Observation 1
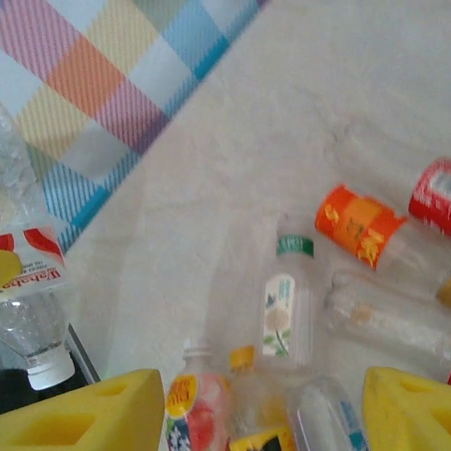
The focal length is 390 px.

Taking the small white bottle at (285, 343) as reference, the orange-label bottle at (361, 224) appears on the right side in the photo.
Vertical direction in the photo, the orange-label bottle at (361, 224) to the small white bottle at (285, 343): down.
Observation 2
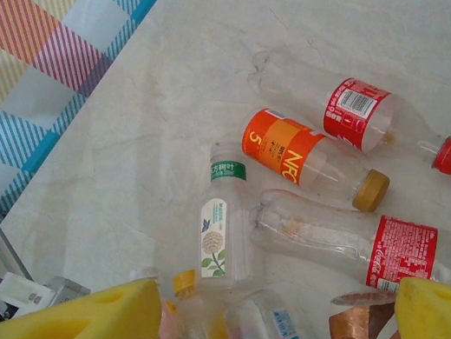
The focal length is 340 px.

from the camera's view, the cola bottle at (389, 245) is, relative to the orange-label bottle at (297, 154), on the right.
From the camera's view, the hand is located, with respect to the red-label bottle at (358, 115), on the left.
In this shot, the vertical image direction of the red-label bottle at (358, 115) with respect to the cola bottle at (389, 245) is up.
